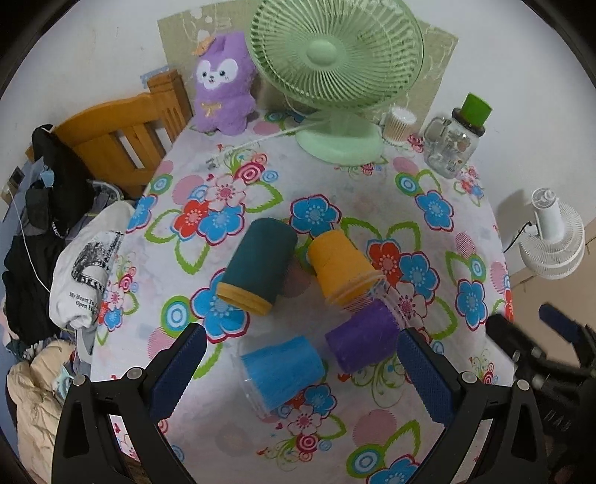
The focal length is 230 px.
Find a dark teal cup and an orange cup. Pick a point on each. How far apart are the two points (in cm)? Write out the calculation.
Dark teal cup: pixel (256, 272), depth ≈ 24.0 cm
Orange cup: pixel (342, 268), depth ≈ 23.4 cm
Gap across the image ≈ 9.0 cm
Depth gap = 24.0 − 23.4 = 0.6 cm
Total distance = √(gap across the image² + depth gap²) = √(9.0² + 0.6²) = 9.0 cm
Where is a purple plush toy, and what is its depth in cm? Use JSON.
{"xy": [223, 86], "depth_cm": 31.2}
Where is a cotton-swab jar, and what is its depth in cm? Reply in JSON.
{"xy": [398, 125], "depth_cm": 37.2}
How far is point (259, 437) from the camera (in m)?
0.21
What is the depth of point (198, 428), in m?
0.21
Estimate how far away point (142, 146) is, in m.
0.50
